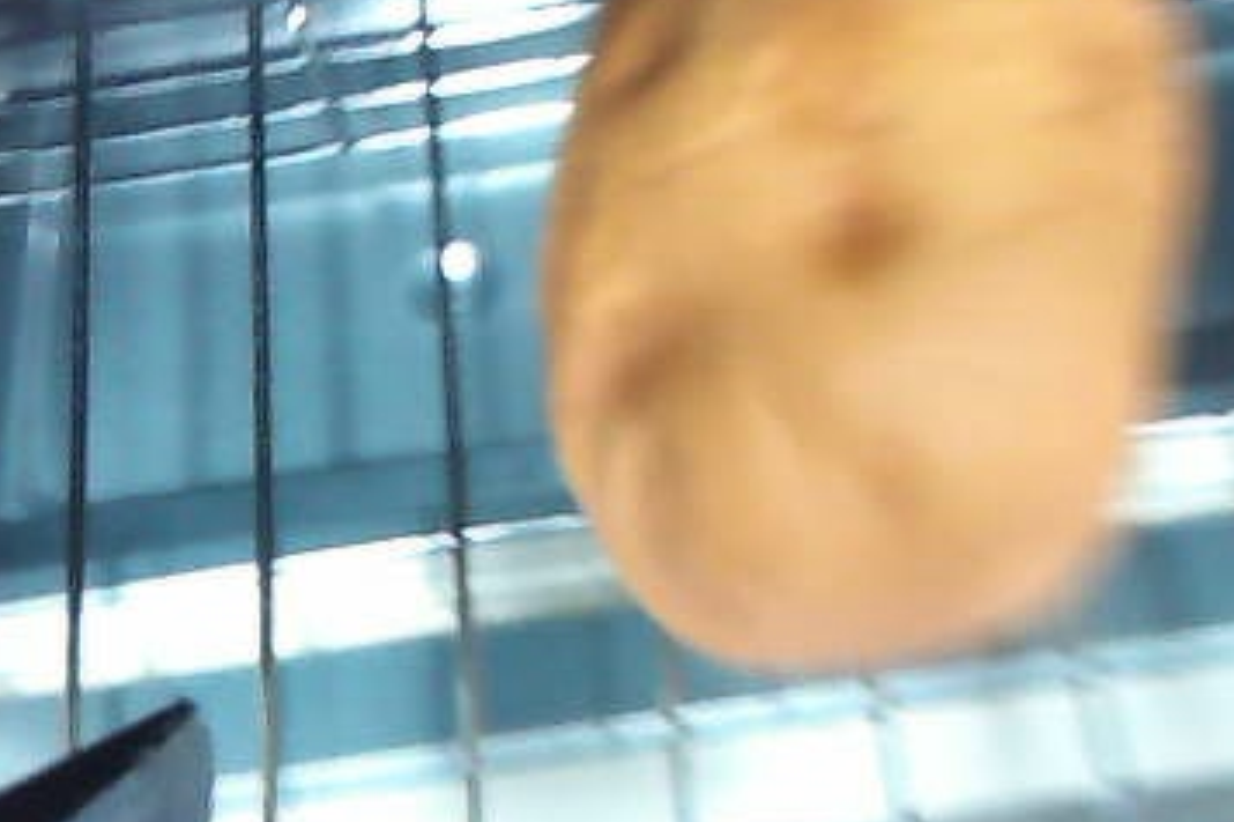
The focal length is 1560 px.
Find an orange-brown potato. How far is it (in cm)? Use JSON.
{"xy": [882, 168], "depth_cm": 13.1}
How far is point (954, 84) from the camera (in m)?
0.133
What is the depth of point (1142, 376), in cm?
14.0
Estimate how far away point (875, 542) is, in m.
0.134
